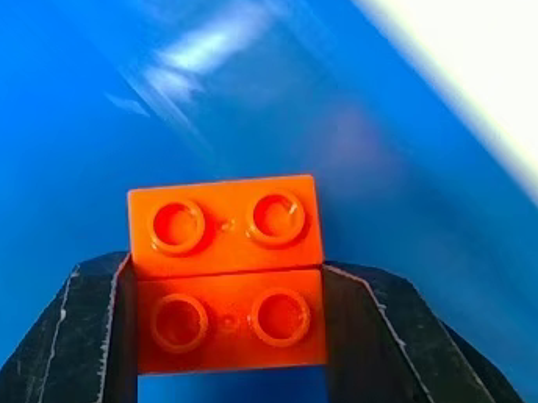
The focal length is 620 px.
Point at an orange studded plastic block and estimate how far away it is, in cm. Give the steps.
Pixel: (235, 225)
Edges: (130, 236), (318, 220)
Apparent size = √((318 − 130)² + (236 − 220)²) = 189 px
Actual size ≈ 3.2 cm
Depth = focal length × actual size / apparent size = 620 × 3.2 / 189 = 10.5 cm
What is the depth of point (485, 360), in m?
0.073
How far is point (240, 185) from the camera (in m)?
0.106
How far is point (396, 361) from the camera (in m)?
0.072
